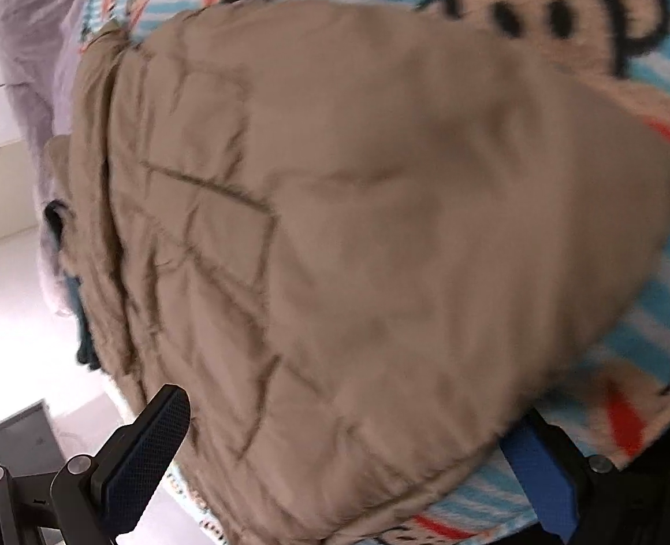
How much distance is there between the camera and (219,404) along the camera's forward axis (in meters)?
0.20

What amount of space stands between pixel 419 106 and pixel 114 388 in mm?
1024

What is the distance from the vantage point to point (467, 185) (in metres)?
0.07

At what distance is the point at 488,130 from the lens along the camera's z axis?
66 mm

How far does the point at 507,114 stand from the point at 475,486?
0.443 feet

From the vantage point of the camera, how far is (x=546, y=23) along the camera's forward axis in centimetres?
6.3

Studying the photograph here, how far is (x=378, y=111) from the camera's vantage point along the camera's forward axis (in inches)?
3.16

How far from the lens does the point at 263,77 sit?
0.335ft

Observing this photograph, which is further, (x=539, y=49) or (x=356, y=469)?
(x=356, y=469)

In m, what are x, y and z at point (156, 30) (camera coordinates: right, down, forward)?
(-0.108, -0.149, 0.159)

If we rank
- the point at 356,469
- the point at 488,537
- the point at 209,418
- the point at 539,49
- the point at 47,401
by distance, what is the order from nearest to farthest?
1. the point at 539,49
2. the point at 356,469
3. the point at 488,537
4. the point at 209,418
5. the point at 47,401

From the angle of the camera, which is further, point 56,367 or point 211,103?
point 56,367

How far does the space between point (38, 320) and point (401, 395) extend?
2468mm

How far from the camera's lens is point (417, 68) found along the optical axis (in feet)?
0.23

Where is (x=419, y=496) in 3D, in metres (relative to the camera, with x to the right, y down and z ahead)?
(0.031, 0.081, 0.108)

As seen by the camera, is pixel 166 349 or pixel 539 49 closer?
pixel 539 49

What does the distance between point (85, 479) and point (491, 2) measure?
0.16 m

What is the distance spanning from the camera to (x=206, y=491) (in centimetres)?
36.0

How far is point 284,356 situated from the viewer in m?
0.14

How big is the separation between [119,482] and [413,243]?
9.2 centimetres

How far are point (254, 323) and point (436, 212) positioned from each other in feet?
0.32

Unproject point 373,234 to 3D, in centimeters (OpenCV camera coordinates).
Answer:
(1.0, -1.0, 9.2)

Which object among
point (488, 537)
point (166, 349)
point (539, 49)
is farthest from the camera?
point (166, 349)
